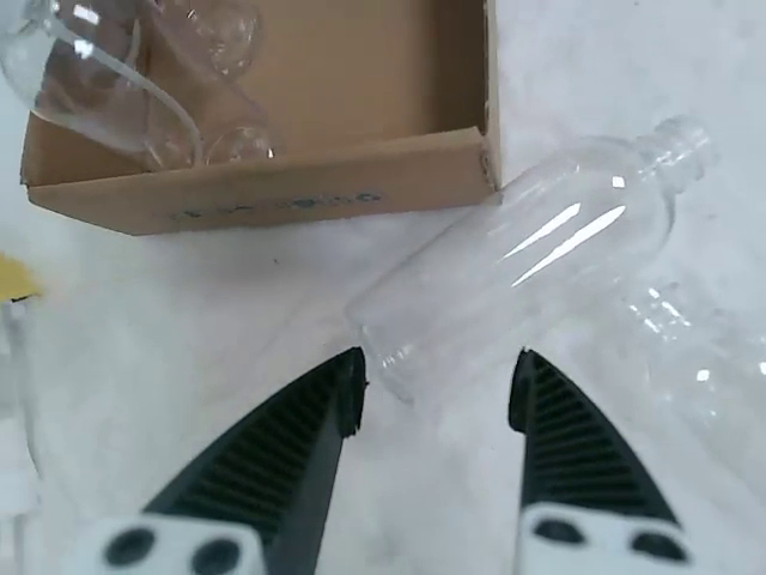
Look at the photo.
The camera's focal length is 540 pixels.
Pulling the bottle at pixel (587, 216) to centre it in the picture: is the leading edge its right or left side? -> Left
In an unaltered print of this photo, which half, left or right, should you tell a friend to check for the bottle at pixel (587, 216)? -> Right
